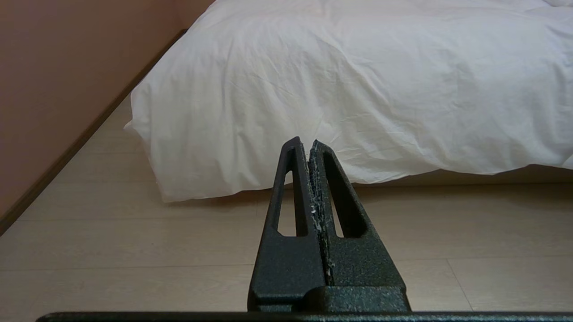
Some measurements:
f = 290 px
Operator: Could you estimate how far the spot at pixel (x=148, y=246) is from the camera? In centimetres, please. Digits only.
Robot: 91.1
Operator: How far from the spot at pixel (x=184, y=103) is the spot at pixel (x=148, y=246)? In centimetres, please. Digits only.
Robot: 47.3
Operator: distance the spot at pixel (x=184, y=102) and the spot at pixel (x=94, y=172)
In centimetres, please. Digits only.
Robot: 69.9
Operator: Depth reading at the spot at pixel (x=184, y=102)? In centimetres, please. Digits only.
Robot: 77.8
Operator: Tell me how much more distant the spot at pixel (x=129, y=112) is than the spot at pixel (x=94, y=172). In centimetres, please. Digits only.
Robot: 38.2
